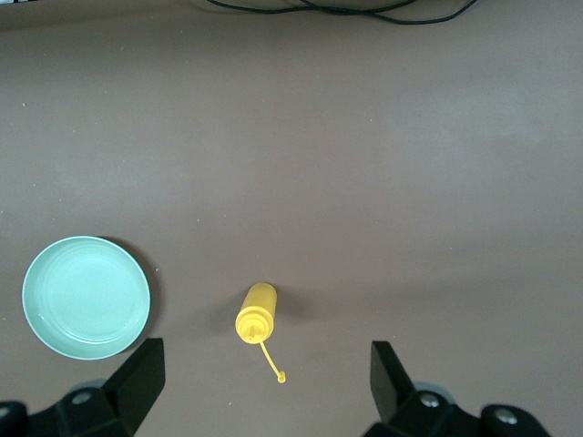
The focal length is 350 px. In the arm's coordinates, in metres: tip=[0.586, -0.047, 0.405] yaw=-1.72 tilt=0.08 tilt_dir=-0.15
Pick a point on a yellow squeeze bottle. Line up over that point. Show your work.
Yellow squeeze bottle: at (255, 313)
Where the gripper would land: (284, 246)
Gap right in the image ≈ -0.036 m
Gap up in the image ≈ -0.066 m
Image right, in the arm's axes = (cos(yaw), sin(yaw)) = (cos(-1.72), sin(-1.72)) = (-0.149, -0.989)
Image up, in the arm's axes = (-sin(yaw), cos(yaw)) = (0.989, -0.149)
Move = gap right × image right + gap up × image up = -0.036 × (-0.149, -0.989) + (-0.066) × (0.989, -0.149) = (-0.060, 0.045) m
Target = tip + move = (0.586, -0.047) + (-0.060, 0.045) = (0.526, -0.002) m
Length of the move = √((-0.060)² + 0.045²) = 0.075 m
Lined up already (within 0.02 m)? 0.075 ≥ 0.02, so no
